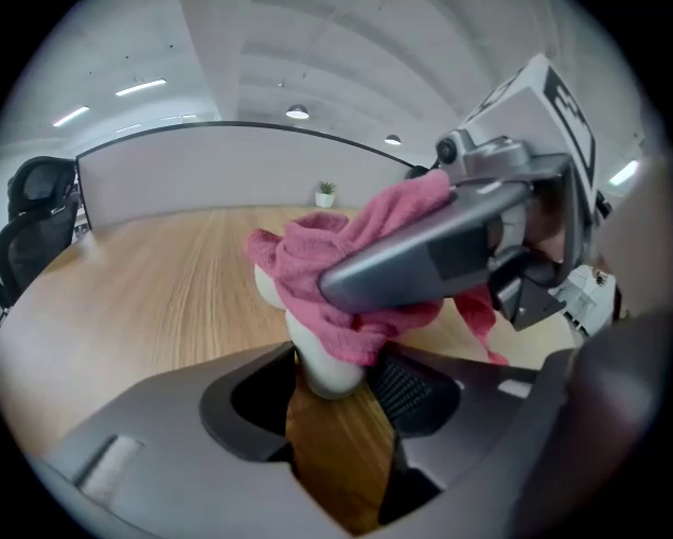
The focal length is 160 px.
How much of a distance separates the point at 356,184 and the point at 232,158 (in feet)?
1.449

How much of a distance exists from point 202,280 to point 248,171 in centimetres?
40.2

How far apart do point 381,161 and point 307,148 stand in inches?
12.53

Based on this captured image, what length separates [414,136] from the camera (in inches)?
166.22

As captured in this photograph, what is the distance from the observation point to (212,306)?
0.127 metres

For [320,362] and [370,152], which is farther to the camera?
[370,152]

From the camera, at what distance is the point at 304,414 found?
0.077 metres

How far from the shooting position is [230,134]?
1.012 feet

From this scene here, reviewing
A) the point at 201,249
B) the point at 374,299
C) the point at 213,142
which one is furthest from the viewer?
the point at 213,142

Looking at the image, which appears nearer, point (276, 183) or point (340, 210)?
point (276, 183)

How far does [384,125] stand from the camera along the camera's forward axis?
4509 millimetres

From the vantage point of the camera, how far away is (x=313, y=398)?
0.268 ft

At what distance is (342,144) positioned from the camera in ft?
1.559

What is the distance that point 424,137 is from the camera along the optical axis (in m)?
4.055

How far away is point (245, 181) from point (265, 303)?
0.443m

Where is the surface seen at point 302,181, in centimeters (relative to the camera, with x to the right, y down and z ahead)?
(-11.3, -29.3, 48.7)

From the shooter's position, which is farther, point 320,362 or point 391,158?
point 391,158

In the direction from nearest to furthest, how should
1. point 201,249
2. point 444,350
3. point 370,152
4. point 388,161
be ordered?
point 444,350 → point 201,249 → point 370,152 → point 388,161

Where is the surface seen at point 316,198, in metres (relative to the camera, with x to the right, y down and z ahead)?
(-0.070, -0.248, 0.530)

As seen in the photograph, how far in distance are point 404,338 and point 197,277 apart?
23.3cm

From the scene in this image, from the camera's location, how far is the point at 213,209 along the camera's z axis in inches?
14.59

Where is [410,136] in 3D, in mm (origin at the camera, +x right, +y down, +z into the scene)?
(2608, -4622, 4301)

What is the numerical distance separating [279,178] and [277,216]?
174mm
